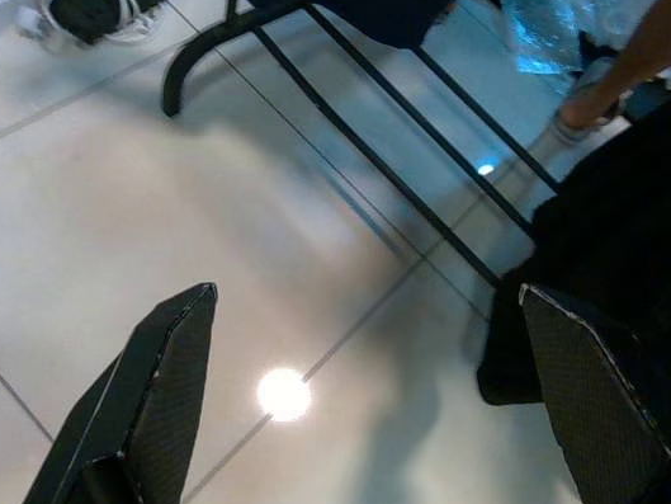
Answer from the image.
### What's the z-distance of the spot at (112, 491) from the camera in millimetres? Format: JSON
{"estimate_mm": 70}

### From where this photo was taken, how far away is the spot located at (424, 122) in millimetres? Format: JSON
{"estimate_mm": 910}

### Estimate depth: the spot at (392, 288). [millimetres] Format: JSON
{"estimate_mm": 850}

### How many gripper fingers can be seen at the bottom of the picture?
There are two gripper fingers.

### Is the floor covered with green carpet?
No, the floor is made of pale, shiny tiles.

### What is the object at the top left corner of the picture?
A black-and-white shoe

